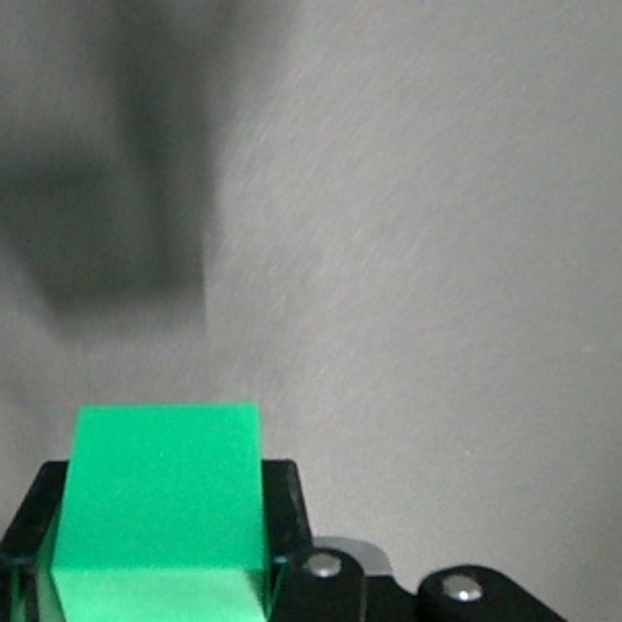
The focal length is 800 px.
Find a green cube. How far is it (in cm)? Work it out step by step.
Position in the image: (157, 569)
Edge pixels: (57, 539), (263, 534)
Apparent span = sqrt((263 - 57)^2 + (539 - 534)^2) = 206 px
Real span ≈ 3.4 cm
Distance = focal length * real span / apparent span = 800 * 3.4 / 206 = 13.2 cm
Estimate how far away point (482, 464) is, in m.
0.240
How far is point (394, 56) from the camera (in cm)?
15.4
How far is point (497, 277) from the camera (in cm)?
19.3
